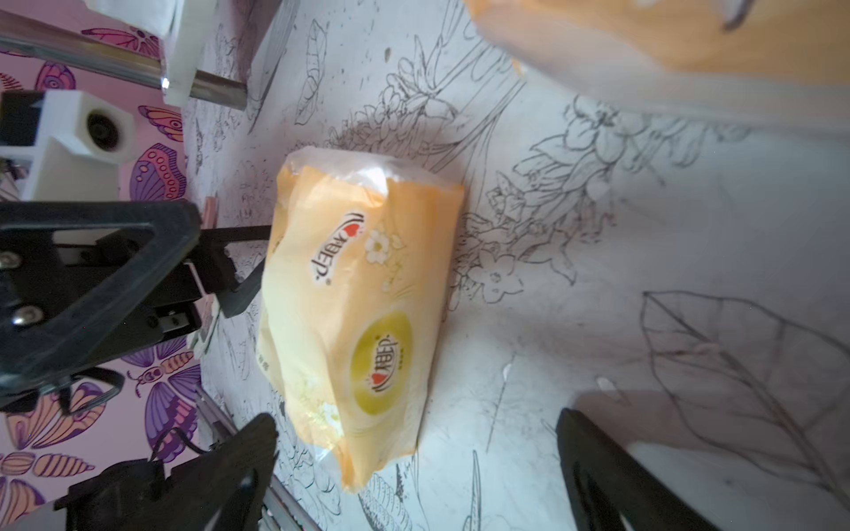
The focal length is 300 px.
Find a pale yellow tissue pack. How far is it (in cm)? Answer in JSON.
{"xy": [355, 275], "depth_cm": 9.7}
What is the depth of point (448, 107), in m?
0.13
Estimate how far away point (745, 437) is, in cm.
6.9
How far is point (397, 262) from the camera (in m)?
0.10
